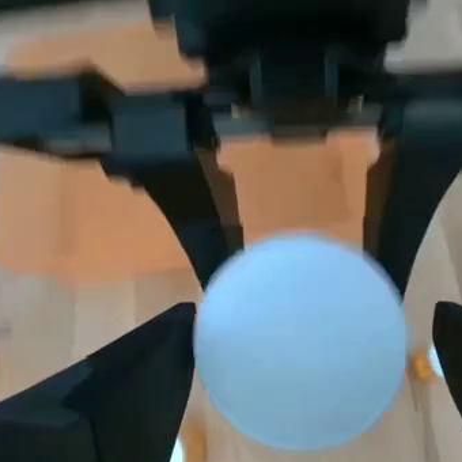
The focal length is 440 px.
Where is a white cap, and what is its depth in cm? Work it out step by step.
Location: (299, 355)
Edge pixels: (300, 234), (300, 449)
Apparent span = 449 - 234 = 215 px
Real span ≈ 4.4 cm
Distance from the camera = focal length · real span / apparent span = 440 · 4.4 / 215 = 9.0 cm
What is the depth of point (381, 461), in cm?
27.9
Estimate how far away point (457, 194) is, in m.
0.334
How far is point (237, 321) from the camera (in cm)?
9.3
